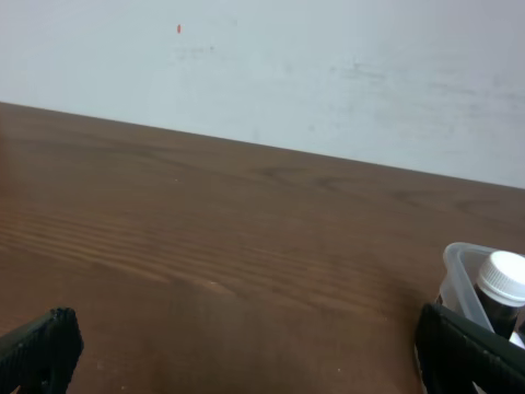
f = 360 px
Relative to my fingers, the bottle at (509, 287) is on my right.
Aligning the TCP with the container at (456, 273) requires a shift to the right.
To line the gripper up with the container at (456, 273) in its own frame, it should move 142 millimetres right and 73 millimetres down.
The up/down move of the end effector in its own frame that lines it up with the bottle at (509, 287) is 66 millimetres down.
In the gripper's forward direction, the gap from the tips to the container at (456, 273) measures 114 millimetres.
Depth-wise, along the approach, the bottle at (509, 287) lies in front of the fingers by 92 millimetres.
